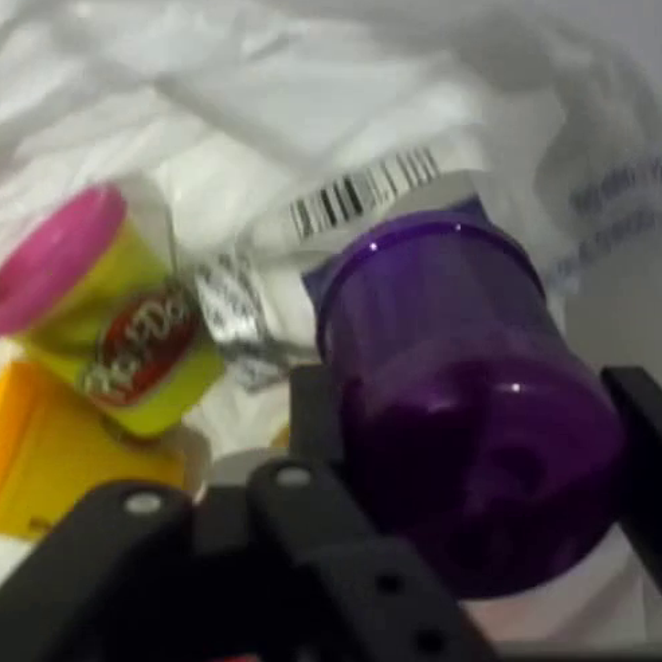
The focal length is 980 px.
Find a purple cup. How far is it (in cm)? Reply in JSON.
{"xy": [455, 435], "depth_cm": 14.7}
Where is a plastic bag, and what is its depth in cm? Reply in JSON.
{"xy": [183, 4], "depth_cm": 21.9}
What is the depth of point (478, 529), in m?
0.153
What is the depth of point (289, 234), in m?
0.251
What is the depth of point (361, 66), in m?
0.249
